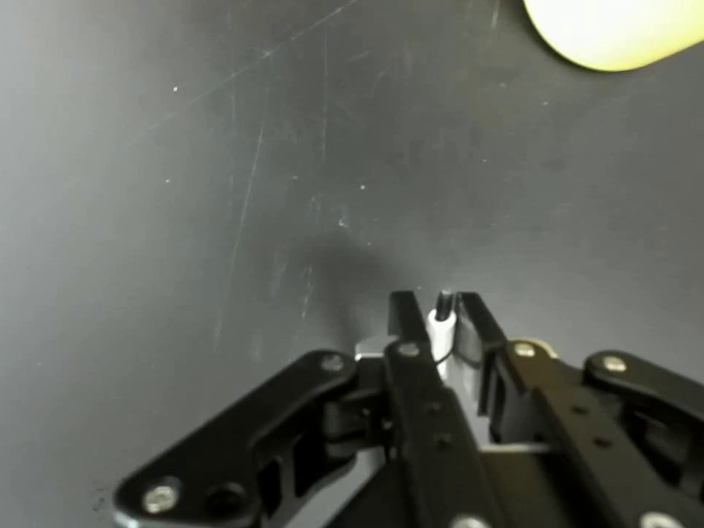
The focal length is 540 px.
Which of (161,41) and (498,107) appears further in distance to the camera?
(498,107)

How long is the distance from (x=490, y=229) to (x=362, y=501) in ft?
0.592

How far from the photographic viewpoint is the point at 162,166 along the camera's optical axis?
8.71 inches

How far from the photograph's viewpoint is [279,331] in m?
0.231

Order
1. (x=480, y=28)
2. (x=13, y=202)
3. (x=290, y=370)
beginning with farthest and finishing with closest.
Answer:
(x=480, y=28), (x=13, y=202), (x=290, y=370)

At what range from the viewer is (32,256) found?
21.3 cm

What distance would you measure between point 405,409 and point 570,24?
0.651 feet

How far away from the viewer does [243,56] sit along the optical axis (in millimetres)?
226

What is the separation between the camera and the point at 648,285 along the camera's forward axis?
0.260 meters

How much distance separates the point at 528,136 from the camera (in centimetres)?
24.8

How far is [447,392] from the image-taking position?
10.3 cm

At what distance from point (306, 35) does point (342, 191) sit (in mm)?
68

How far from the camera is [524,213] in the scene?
0.249 m

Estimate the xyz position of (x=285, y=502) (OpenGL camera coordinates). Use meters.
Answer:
(-0.013, -0.046, -0.103)

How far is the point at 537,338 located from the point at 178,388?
16.2 centimetres

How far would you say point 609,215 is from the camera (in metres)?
0.256

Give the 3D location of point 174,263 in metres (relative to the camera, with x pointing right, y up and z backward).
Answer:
(-0.074, 0.000, -0.223)

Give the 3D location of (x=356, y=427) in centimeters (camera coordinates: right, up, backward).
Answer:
(0.1, -3.7, -12.1)

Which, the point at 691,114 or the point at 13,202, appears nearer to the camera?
the point at 13,202

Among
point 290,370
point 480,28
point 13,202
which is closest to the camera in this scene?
point 290,370

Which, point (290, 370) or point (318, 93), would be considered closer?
point (290, 370)

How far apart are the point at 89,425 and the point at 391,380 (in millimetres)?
161

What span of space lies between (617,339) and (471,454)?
20.3 centimetres
